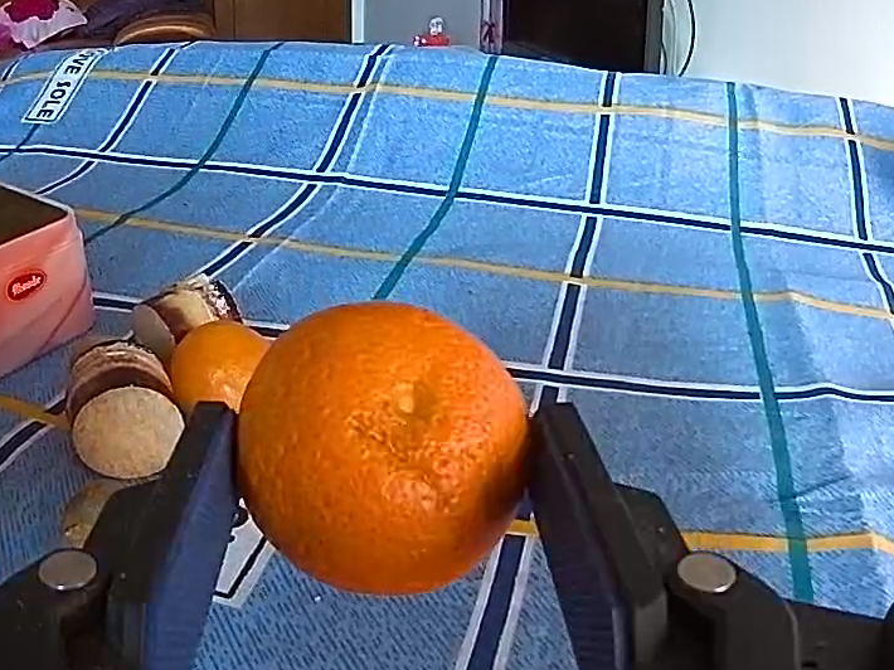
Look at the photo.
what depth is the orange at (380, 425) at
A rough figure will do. around 10 centimeters
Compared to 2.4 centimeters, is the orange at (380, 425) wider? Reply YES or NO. YES
